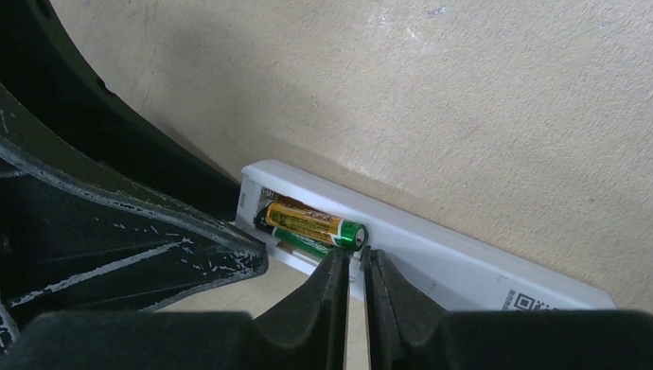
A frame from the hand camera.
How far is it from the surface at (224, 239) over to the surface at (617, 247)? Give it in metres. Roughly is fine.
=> As the crow flies, the surface at (224, 239) to the surface at (617, 247) is 0.14 m.
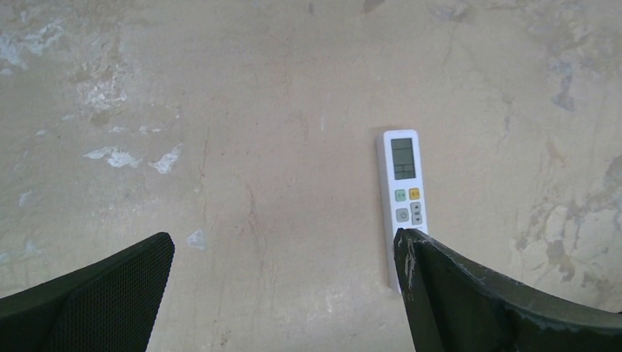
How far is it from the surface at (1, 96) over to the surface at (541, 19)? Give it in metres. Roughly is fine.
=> As the crow flies, the surface at (1, 96) to the surface at (541, 19) is 0.53 m.
